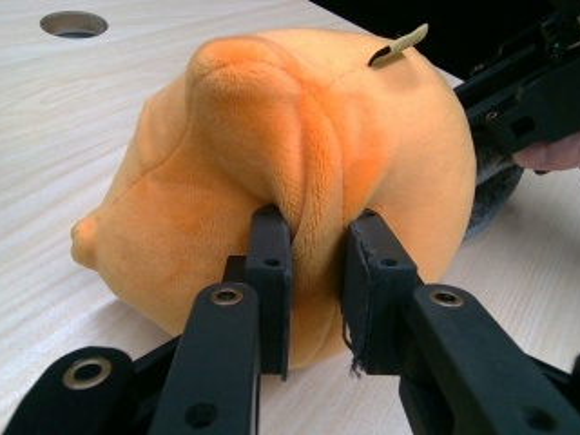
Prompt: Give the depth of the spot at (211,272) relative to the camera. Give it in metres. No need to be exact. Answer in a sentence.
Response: Looking through the camera, the spot at (211,272) is about 0.11 m away.

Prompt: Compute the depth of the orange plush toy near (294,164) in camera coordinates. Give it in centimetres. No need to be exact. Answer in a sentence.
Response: The range from the camera to the orange plush toy near (294,164) is 9 cm.

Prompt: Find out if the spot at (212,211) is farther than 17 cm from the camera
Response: No.

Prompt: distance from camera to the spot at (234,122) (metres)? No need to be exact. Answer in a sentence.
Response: In camera coordinates, the spot at (234,122) has a depth of 0.09 m.

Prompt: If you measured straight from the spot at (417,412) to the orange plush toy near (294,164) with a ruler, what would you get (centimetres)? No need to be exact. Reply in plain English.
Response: Straight-line distance, the spot at (417,412) to the orange plush toy near (294,164): 6 cm.

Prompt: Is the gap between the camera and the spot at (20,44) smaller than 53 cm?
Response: Yes.

